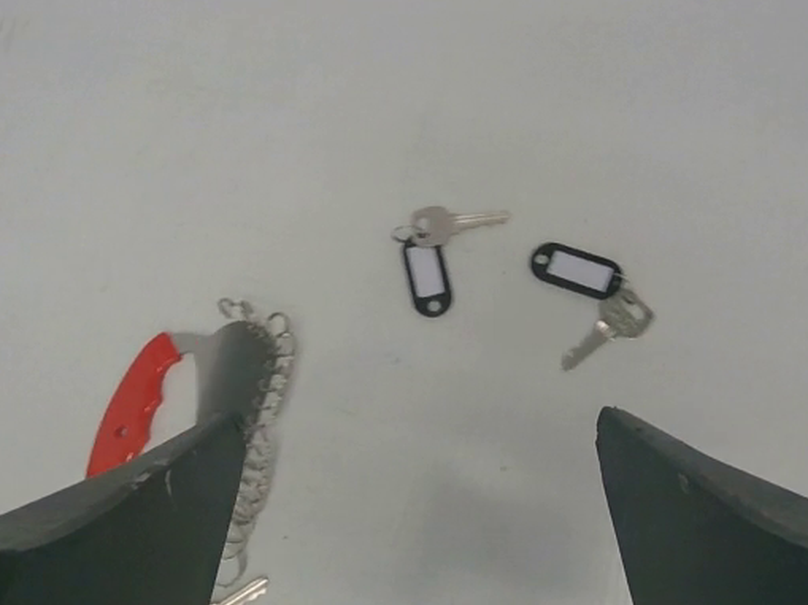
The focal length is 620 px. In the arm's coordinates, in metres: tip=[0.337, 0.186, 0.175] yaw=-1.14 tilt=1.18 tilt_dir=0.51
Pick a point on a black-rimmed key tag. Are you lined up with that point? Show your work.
Black-rimmed key tag: pixel (588, 273)
Going straight down, the gripper lands at: (484, 481)
Offset right in the image ≈ 0.057 m
Offset up in the image ≈ 0.102 m
Image right, in the arm's axes = (cos(yaw), sin(yaw)) = (cos(-1.14), sin(-1.14)) = (0.418, -0.909)
Image up, in the arm's axes = (-sin(yaw), cos(yaw)) = (0.909, 0.418)
Move = offset right · image right + offset up · image up = 0.057 · (0.418, -0.909) + 0.102 · (0.909, 0.418) = (0.117, -0.009) m
Target = tip + move = (0.337, 0.186) + (0.117, -0.009) = (0.454, 0.177) m
Length of the move = √(0.117² + (-0.009)²) = 0.117 m
Lined up (within 0.02 m)? 0.117 ≥ 0.02, so no
